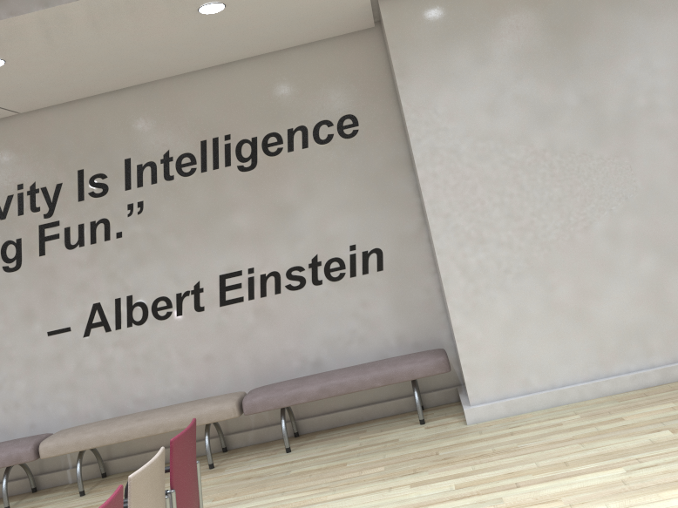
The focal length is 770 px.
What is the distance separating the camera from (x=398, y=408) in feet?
23.3

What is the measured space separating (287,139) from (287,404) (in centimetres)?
240

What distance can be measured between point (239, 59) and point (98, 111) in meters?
1.44

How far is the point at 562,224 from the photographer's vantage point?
6.14m

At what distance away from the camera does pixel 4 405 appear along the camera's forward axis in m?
7.50

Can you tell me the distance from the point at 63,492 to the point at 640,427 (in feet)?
16.5

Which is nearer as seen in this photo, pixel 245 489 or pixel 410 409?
pixel 245 489

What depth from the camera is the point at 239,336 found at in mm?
7271

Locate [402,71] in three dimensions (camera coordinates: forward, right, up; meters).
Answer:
(6.20, 0.51, 1.48)

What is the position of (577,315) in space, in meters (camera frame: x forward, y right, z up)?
(6.15, 1.91, -0.49)

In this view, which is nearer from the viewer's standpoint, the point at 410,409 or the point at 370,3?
the point at 370,3

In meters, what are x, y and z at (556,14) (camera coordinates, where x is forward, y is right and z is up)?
(6.07, 1.74, 1.91)

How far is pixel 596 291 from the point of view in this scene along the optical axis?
6130 millimetres

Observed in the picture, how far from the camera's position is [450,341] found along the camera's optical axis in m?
7.10

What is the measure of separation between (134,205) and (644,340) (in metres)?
4.66

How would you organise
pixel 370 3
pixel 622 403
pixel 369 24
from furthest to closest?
1. pixel 369 24
2. pixel 370 3
3. pixel 622 403

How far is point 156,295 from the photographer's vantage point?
24.0 feet

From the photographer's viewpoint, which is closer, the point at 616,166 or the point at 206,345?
the point at 616,166

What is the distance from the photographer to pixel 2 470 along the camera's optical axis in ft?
24.7

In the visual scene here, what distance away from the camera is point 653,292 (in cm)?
609

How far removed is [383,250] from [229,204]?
4.93 feet

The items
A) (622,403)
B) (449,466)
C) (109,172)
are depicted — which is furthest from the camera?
(109,172)

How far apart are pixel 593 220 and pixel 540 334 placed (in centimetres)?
101
